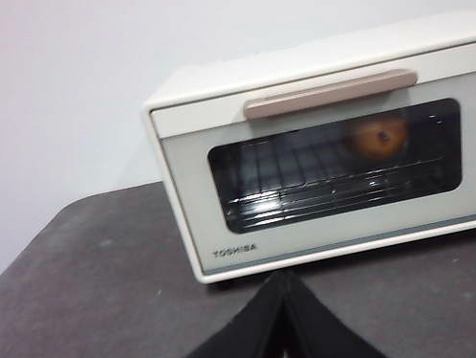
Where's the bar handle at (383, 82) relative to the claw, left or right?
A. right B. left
A. right
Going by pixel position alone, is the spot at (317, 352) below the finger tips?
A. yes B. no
A. yes
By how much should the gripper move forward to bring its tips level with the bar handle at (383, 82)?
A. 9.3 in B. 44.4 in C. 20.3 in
A. 9.3 in
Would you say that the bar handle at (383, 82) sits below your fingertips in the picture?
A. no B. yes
A. no
